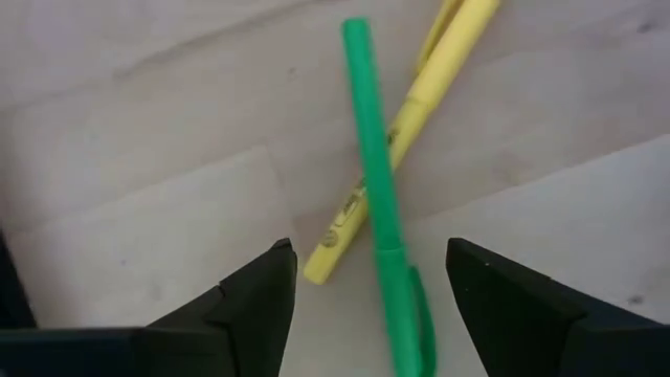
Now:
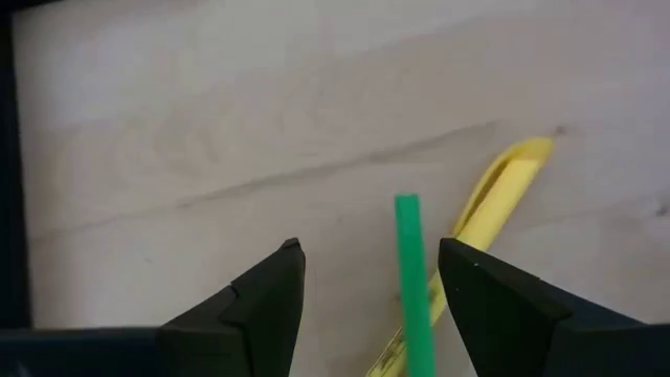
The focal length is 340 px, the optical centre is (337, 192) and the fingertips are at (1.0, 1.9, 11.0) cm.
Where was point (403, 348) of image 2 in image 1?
[364, 192]
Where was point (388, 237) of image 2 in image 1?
[344, 83]
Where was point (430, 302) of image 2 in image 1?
[389, 144]
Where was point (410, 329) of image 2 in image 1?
[371, 178]
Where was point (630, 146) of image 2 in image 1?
out of view
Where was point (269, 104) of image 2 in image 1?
out of view
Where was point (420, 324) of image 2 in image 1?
[380, 167]
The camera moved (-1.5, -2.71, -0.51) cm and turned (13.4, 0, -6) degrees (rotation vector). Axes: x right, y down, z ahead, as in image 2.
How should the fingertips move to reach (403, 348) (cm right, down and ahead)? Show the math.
In image 1: (364, 192)
Lens distortion: small
With the camera's turn undone = (364, 192) rotated by (-13.4, 0, 6) degrees = (360, 276)
Shift in y = 276 - 348 = -72 px
Pixels from centre = 276 - 192 = 84 px
Depth = (focal length * move down - pixels from centre * move ahead) / shift = (340 * (-2.71) - 84 * (-0.51)) / (-72) = (-921.4 - (-42.84)) / (-72) = -878.56 / (-72) = 12.2 cm
Right of the camera = (x - centre x) * depth / focal length = (403 - 337) * 12.2 / 340 = 2.4 cm
Down from the camera = (y - centre y) * depth / focal length = (348 - 192) * 12.2 / 340 = 5.6 cm
Offset = (right, down, depth) - fingertips = (2.4, 5.6, 12.2) - (1.0, 1.9, 11.0) = (1.4, 3.7, 1.2) cm
Between the fingers? no
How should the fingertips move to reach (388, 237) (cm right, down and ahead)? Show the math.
In image 1: (344, 83)
Lens distortion: small
With the camera's turn undone = (344, 83) rotated by (-13.4, 0, 6) degrees = (350, 167)
Shift in y = 167 - 237 = -70 px
Pixels from centre = 167 - 192 = -25 px
Depth = (focal length * move down - pixels from centre * move ahead) / shift = (340 * (-2.71) - (-25) * (-0.51)) / (-70) = (-921.4 - 12.75) / (-70) = -934.15 / (-70) = 13.3 cm
Right of the camera = (x - centre x) * depth / focal length = (388 - 337) * 13.3 / 340 = 2.0 cm
Down from the camera = (y - centre y) * depth / focal length = (237 - 192) * 13.3 / 340 = 1.8 cm
Offset = (right, down, depth) - fingertips = (2.0, 1.8, 13.3) - (1.0, 1.9, 11.0) = (1.0, -0.1, 2.3) cm
Between the fingers? no
